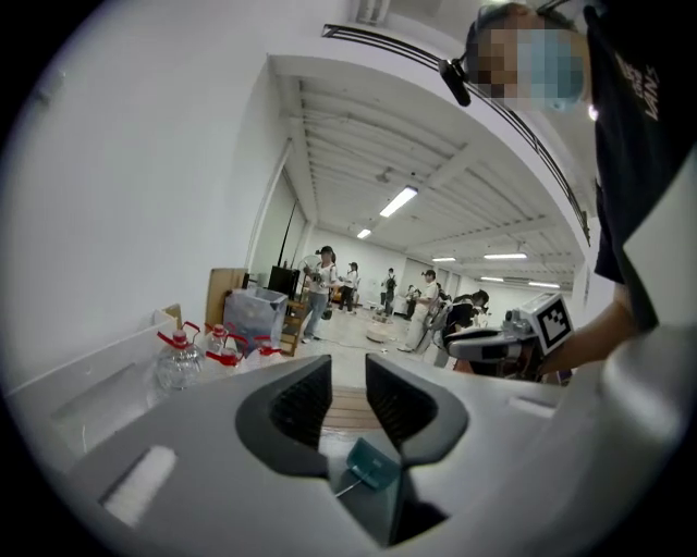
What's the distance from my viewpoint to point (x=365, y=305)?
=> About 187.8 in.
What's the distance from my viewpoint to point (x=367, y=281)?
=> About 191.5 in.
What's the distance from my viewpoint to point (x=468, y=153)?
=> About 49.2 in.
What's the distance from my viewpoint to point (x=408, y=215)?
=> About 137.5 in.
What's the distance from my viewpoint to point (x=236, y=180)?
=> About 41.6 in.
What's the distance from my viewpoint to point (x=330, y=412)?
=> About 39.5 in.
